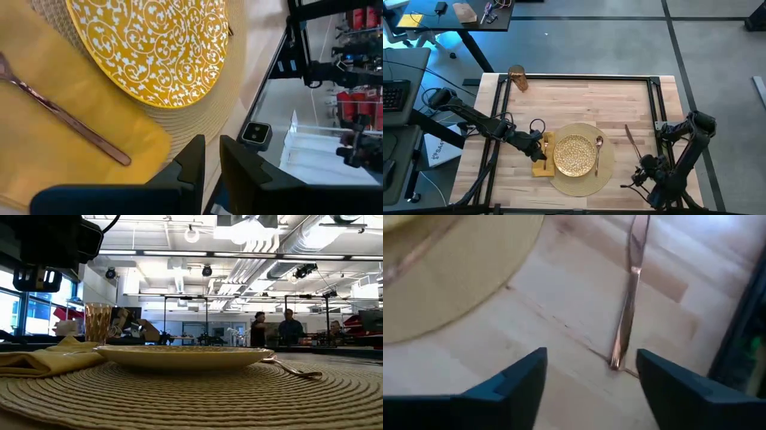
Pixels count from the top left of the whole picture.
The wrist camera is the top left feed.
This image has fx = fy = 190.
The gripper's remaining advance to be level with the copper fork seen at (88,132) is 5 cm.
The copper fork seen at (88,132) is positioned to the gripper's left.
